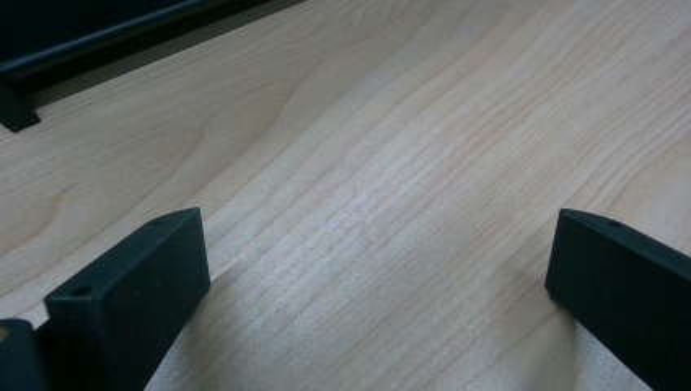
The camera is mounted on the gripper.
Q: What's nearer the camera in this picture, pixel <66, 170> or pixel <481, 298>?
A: pixel <481, 298>
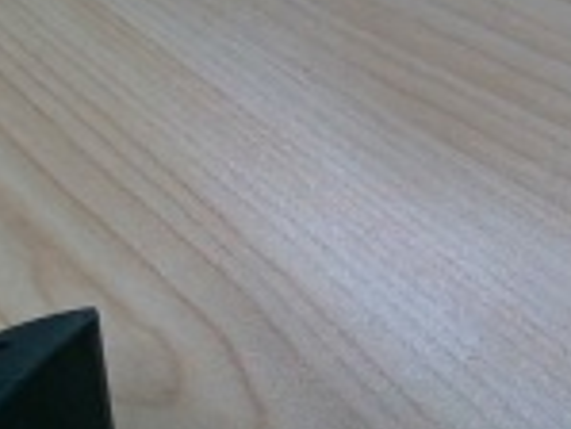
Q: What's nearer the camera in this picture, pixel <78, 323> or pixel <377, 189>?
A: pixel <78, 323>
